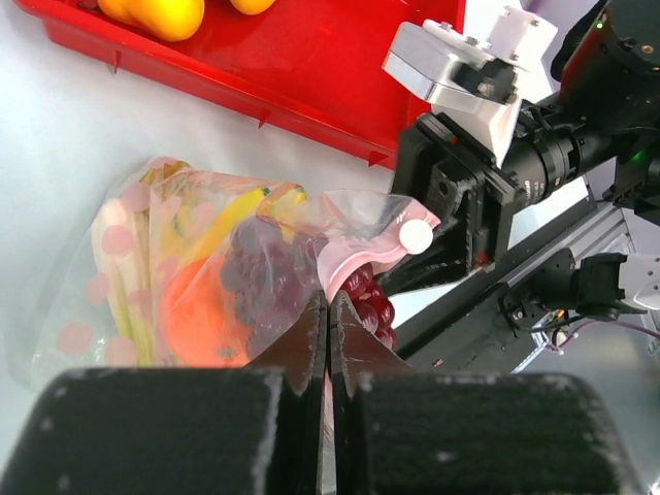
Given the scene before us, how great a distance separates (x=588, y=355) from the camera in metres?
0.70

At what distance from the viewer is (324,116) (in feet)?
1.33

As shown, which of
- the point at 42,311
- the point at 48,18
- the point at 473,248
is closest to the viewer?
the point at 473,248

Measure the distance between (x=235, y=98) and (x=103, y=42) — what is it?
0.390 feet

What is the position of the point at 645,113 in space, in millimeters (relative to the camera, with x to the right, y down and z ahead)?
(159, -70, 204)

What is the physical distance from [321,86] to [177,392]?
0.51m

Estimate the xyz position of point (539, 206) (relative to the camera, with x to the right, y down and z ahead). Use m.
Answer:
(0.353, -0.075, 0.686)

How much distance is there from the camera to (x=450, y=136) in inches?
9.00

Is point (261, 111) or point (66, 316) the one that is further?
point (261, 111)

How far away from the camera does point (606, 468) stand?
0.03 meters

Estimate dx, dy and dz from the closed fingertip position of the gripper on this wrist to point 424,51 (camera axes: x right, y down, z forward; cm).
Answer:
(4.3, -10.8, 3.2)

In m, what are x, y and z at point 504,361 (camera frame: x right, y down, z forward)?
(0.255, 0.165, 0.596)

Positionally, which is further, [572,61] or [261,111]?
[261,111]

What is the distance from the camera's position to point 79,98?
0.37 metres

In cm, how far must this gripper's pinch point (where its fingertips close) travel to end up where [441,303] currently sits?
44.1

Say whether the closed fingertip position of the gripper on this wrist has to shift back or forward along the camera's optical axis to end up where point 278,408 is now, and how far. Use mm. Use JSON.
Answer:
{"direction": "back", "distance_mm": 112}

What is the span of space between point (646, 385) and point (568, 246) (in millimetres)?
343

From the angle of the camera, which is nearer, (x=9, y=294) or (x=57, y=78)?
(x=9, y=294)

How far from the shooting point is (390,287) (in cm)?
28.1

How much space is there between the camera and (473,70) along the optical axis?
0.17 meters

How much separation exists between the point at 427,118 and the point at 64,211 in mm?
319

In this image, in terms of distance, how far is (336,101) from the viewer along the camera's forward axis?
500mm

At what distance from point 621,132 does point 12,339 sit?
45.8 cm

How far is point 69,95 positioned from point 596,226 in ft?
2.76

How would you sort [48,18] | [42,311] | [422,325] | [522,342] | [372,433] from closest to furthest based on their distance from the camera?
[372,433] < [48,18] < [42,311] < [422,325] < [522,342]

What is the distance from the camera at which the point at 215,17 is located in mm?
435

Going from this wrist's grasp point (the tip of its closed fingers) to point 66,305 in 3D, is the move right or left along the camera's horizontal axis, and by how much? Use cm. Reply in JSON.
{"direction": "left", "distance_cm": 23.0}
